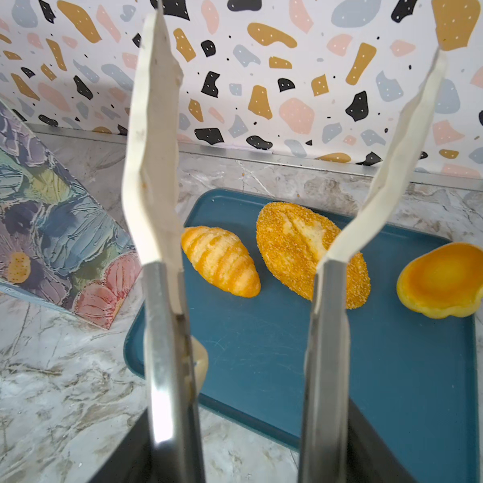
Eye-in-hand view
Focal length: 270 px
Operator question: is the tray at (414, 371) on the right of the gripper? Yes.
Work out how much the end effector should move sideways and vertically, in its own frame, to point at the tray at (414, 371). The in-plane displacement from the gripper axis to the tray at (414, 371) amounts to 0.176 meters to the right and 0.160 meters down.
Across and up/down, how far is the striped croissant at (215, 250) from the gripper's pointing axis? You'd move 0.040 meters to the left and 0.074 meters down.
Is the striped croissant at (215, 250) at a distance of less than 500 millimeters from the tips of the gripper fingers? Yes.
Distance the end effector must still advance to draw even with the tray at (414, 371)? 0.135 meters more.
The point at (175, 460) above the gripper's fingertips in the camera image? No.
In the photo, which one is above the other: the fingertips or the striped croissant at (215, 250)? The striped croissant at (215, 250) appears above the fingertips in the photo.
